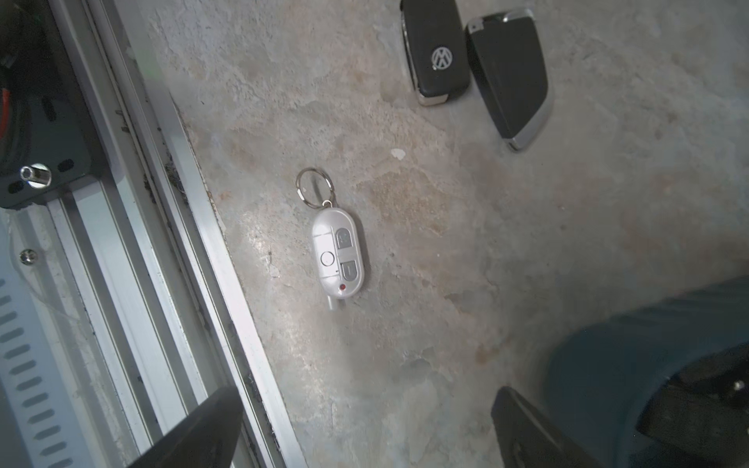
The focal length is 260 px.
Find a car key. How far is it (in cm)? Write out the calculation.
Position in the image: (336, 250)
Edges: (316, 168), (348, 297)
Size in the image = √((348 − 316)² + (297 − 168)²) = 133 px
Physical size ≈ 8.4 cm
Depth = focal length × physical size ÷ size in the image = 260 × 8.4 ÷ 133 = 16.4 cm
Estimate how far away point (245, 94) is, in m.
0.183
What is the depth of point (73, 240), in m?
0.180
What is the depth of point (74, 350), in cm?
17.9
